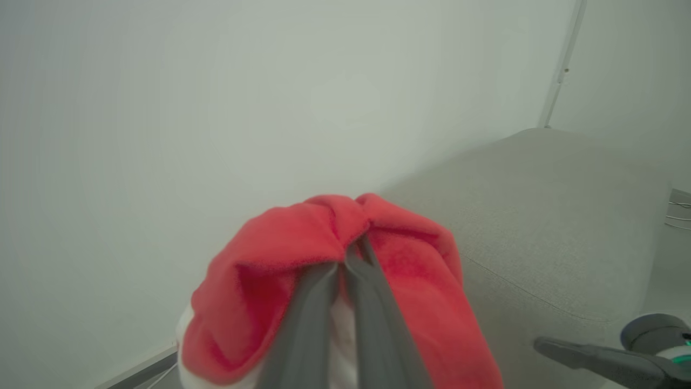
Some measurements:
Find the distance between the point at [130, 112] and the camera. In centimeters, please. Roughly 40.9 centimeters.
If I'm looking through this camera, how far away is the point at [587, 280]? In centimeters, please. Somewhere near 42.5 centimeters.
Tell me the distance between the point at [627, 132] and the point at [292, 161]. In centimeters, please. It comes to 150.1 centimeters.
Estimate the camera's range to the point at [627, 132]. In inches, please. About 44.2 inches from the camera.
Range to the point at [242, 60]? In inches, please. Somewhere near 19.0 inches.
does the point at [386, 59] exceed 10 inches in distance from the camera yes
